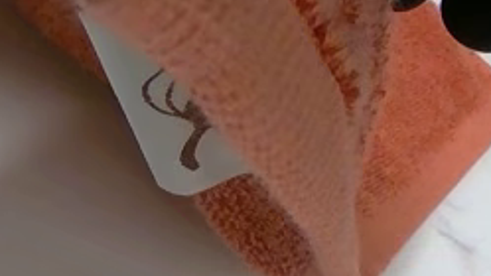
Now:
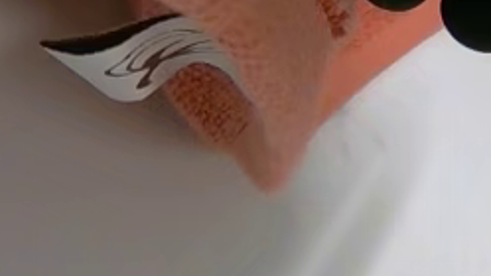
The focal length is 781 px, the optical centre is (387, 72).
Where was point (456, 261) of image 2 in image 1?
out of view
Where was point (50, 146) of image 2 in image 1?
out of view
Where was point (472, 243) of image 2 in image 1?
out of view
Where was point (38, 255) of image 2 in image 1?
out of view
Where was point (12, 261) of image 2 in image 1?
out of view
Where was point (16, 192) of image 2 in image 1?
out of view
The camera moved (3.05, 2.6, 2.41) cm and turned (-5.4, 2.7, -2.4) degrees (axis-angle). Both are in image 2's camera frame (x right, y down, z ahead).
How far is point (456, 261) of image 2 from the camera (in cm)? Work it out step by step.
Same point in image 1: out of view, so can't triangulate
Estimated depth ≈ 27.2 cm
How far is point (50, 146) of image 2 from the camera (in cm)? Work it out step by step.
Same point in image 1: out of view, so can't triangulate
Estimated depth ≈ 18.6 cm
